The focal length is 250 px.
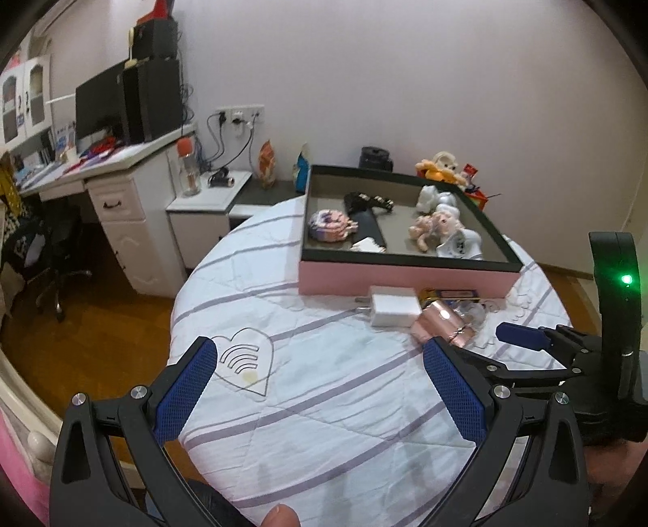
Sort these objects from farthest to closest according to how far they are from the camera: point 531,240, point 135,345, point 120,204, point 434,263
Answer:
1. point 531,240
2. point 135,345
3. point 120,204
4. point 434,263

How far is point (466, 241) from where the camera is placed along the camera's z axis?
27.1 centimetres

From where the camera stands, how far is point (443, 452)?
0.14 meters

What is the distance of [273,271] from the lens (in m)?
0.28

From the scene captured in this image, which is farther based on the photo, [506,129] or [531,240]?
[531,240]

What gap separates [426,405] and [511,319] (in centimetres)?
17.8

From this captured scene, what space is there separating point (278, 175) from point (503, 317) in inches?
46.18

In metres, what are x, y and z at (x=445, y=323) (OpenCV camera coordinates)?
(0.113, 0.051, 0.197)

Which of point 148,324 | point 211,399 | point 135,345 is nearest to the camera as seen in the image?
point 211,399

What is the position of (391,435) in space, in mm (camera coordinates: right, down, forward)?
(57, 129, 154)

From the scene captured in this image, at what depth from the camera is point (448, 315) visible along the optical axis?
0.659 feet

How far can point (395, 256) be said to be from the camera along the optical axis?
230mm

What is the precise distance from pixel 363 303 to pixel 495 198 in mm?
1424

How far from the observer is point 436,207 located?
383mm

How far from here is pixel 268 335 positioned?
0.22 m

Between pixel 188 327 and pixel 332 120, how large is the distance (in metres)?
1.10

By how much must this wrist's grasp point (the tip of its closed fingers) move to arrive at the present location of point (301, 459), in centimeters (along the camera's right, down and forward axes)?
(-1.1, 10.2, 0.8)

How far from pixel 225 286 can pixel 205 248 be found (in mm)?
908

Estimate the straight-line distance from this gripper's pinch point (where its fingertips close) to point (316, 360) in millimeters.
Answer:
86

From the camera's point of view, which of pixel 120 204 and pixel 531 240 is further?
pixel 531 240

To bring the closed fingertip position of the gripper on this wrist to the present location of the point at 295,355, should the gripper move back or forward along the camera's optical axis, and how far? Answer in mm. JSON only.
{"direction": "forward", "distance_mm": 75}

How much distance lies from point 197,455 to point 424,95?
1326 millimetres

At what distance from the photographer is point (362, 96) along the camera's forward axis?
920 millimetres

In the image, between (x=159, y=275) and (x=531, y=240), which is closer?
(x=159, y=275)

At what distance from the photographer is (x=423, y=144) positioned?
3.407 feet

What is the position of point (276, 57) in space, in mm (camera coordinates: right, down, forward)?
(-182, -925, 808)

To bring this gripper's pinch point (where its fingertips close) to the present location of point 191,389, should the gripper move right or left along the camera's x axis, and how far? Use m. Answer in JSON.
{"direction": "left", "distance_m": 0.049}
